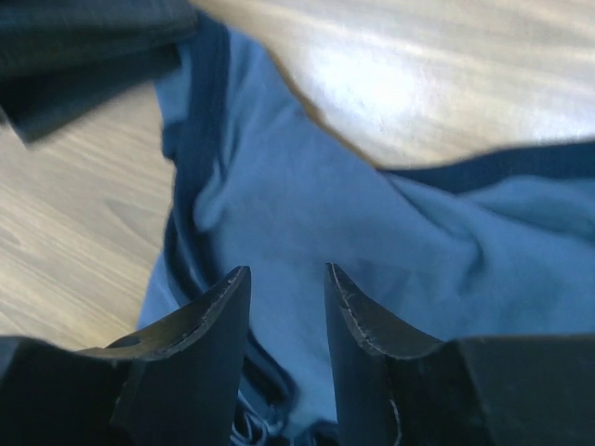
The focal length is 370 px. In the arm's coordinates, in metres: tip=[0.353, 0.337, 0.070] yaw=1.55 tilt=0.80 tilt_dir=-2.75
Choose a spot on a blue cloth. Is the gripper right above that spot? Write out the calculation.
Blue cloth: pixel (476, 246)
Where the gripper would land: (314, 255)
Gap right in the picture ≈ 0.071 m
Gap up in the picture ≈ 0.008 m
Picture right, in the arm's axes = (cos(yaw), sin(yaw)) = (cos(1.55), sin(1.55)) = (0.021, 1.000)
Picture up, in the arm's axes = (-sin(yaw), cos(yaw)) = (-1.000, 0.021)
Move = gap right · picture right + gap up · picture up = 0.071 · (0.021, 1.000) + 0.008 · (-1.000, 0.021) = (-0.007, 0.071) m
Goal = tip + move = (0.353, 0.337) + (-0.007, 0.071) = (0.346, 0.408) m
Length of the move = √((-0.007)² + 0.071²) = 0.071 m
Lined up (within 0.02 m)? 0.071 ≥ 0.02, so no
